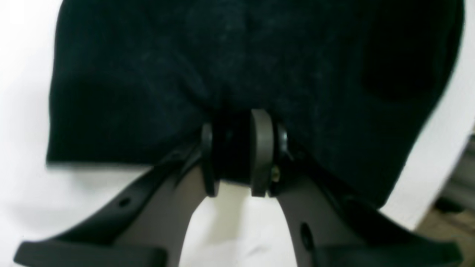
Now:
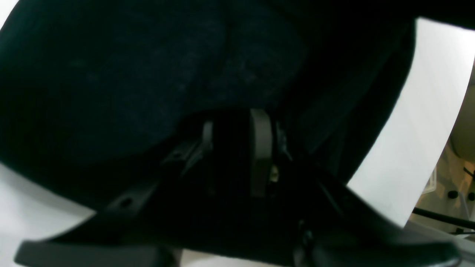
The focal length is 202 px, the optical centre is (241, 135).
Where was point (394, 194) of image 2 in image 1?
[464, 102]
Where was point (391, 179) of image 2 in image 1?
[458, 82]
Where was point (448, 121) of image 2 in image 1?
out of view
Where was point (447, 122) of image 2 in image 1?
out of view
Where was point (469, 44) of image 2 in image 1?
out of view
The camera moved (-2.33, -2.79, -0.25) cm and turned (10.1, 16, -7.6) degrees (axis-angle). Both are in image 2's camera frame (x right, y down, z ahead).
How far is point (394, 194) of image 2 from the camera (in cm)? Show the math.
Match in image 1: (464, 102)
Lens distortion: too large to triangulate
Estimated depth ≈ 16.6 cm
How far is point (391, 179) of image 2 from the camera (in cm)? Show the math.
Match in image 1: (458, 82)
Lens distortion: too large to triangulate
Estimated depth ≈ 16.4 cm
